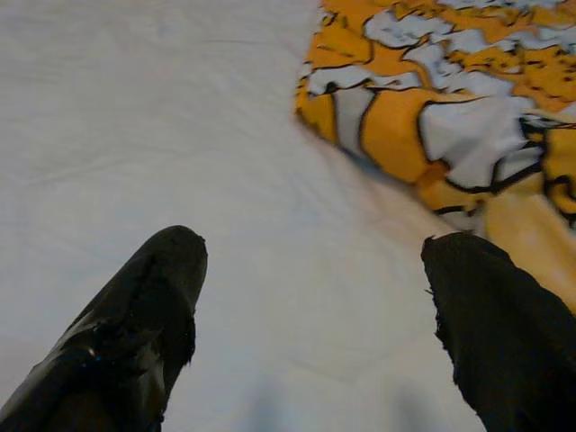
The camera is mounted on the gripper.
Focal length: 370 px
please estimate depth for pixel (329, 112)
about 0.353 m
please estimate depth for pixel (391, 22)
about 0.623 m
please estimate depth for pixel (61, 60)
about 0.460 m
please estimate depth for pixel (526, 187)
about 0.233 m
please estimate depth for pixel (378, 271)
about 0.265 m
